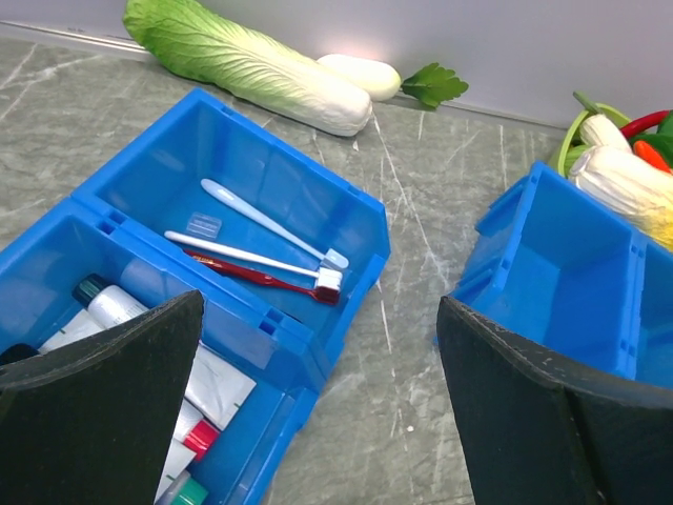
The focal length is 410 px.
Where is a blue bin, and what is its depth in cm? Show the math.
Location: (103, 230)
Endpoints: (57, 205), (328, 375)
Size in the image = sqrt((328 - 57)^2 + (375 - 205)^2) = 320 px
Actual size: about 23.9 cm
Depth = focal length * actual size / size in the image = 410 * 23.9 / 320 = 30.6 cm
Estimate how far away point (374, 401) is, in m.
0.412
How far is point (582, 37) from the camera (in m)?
0.579
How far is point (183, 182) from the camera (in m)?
0.426
